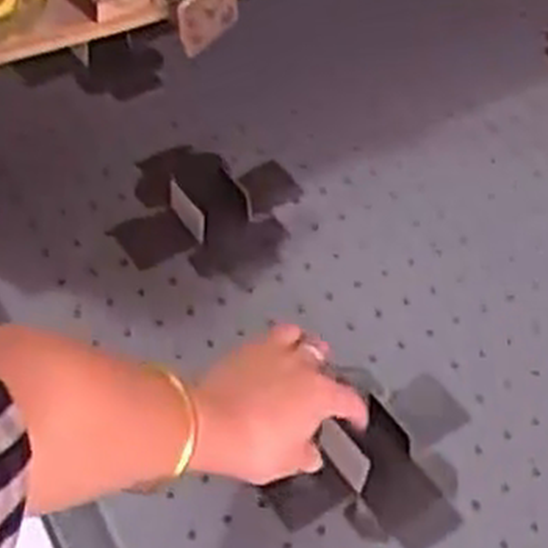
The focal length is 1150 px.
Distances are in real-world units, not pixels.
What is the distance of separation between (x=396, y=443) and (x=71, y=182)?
356mm

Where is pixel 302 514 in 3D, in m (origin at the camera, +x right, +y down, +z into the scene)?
(0.019, 0.152, 0.749)

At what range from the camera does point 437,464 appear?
78.3 cm

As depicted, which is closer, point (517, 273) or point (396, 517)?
point (396, 517)

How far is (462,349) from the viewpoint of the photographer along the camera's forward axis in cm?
84.8

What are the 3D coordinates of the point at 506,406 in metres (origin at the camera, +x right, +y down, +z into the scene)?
(0.164, 0.092, 0.820)

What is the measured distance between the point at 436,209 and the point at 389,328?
121 mm

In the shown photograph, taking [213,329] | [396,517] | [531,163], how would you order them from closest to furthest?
[396,517]
[213,329]
[531,163]

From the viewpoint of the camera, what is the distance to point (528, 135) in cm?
99.5

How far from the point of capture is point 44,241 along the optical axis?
0.91 meters

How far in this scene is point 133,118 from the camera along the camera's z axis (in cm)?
102.2

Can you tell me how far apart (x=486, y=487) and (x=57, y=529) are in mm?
278

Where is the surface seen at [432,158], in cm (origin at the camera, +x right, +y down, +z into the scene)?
(13.7, -9.9, 99.0)

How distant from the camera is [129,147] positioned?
99.3cm

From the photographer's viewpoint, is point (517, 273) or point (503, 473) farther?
point (517, 273)

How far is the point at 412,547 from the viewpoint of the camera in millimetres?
748

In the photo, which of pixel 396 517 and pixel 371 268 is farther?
pixel 371 268

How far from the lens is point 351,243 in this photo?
91.6 cm

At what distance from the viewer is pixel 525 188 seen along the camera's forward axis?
3.161 feet

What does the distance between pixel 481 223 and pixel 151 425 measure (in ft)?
1.48

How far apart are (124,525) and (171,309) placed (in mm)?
185

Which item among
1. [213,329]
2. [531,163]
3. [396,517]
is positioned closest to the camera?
[396,517]

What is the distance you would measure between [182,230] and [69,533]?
267 millimetres
